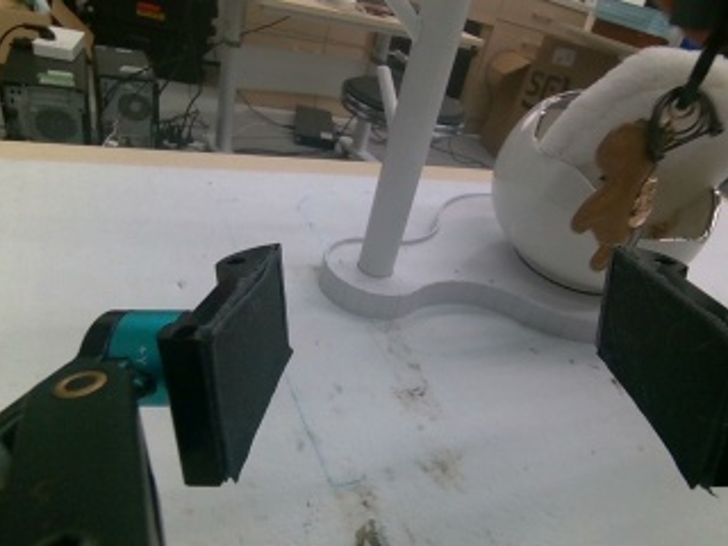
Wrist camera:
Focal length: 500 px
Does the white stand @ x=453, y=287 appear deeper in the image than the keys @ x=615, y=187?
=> yes
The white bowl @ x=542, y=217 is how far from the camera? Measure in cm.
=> about 27.8 cm
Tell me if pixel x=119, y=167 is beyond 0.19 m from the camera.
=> yes
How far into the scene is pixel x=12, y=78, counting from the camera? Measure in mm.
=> about 1217 mm
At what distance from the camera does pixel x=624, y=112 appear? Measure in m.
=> about 0.244 m
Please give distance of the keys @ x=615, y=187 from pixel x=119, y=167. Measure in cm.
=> about 30.8 cm
